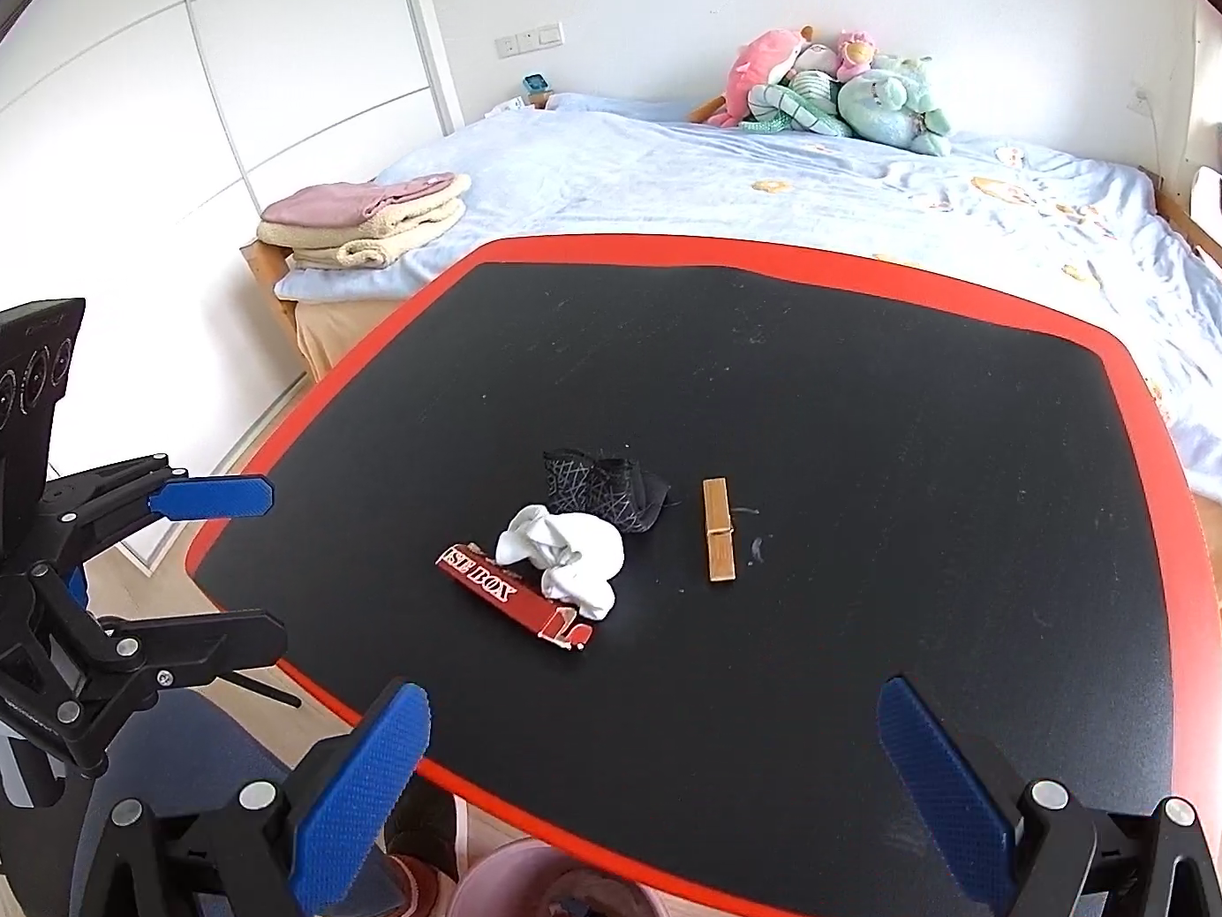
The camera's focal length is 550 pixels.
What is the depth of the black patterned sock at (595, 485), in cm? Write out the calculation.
Physical size ≈ 6.6 cm
Opposite edges: (544, 471), (665, 506)
Size in pixels = √((665 - 544)² + (506 - 471)²) = 126 px
Distance from the camera = focal length · physical size / size in pixels = 550 · 6.6 / 126 = 28.8 cm
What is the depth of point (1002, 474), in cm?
27.9
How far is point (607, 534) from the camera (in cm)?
24.6
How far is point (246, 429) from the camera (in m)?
1.25
